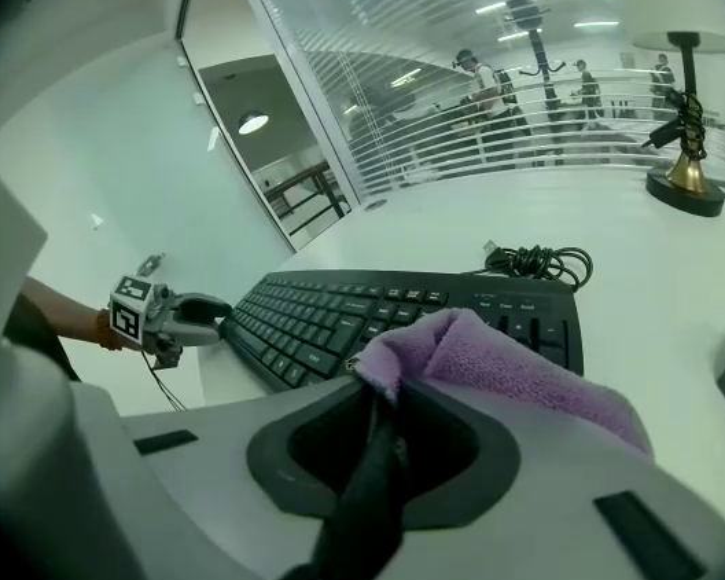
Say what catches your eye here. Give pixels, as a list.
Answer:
- purple cloth [507, 364]

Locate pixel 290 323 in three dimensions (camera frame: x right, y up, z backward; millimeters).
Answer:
(-80, -37, -226)

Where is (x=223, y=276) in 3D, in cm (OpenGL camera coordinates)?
(-90.1, 7.1, -123.1)

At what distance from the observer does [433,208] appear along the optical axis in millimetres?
347

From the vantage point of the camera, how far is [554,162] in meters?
0.26

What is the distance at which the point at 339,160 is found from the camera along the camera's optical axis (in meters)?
0.60

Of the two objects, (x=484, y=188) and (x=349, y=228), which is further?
(x=349, y=228)

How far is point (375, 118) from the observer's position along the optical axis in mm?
449

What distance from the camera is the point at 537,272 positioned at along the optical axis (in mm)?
123

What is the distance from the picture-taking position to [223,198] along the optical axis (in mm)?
1135

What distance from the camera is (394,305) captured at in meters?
0.17

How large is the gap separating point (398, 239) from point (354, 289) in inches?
5.51

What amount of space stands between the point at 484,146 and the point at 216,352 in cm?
64.9

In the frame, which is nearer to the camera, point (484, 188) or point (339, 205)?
point (484, 188)

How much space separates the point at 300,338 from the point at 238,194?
1.41 meters

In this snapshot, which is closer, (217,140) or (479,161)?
(479,161)

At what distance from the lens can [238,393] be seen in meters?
0.22

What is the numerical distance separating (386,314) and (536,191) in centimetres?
31.1
